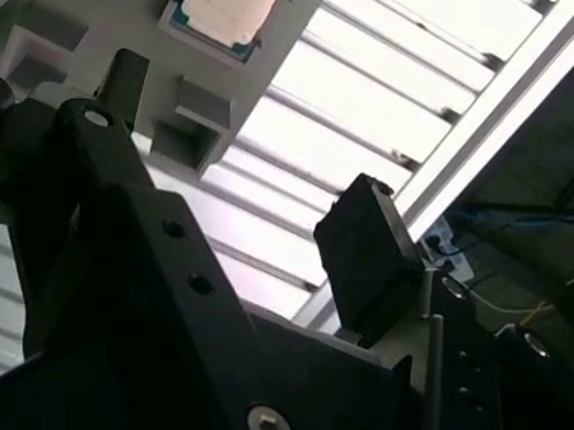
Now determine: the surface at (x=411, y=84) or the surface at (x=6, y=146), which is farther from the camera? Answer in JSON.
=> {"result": "surface at (x=411, y=84)"}
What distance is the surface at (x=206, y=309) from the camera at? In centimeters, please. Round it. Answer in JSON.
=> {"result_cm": 7}
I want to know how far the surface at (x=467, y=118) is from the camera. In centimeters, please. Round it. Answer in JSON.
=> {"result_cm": 38}
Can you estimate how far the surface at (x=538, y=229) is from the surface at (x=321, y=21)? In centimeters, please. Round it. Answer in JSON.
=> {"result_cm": 125}
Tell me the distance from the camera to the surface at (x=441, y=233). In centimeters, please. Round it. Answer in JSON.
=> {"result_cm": 143}
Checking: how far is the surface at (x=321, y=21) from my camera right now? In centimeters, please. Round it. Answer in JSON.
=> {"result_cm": 34}
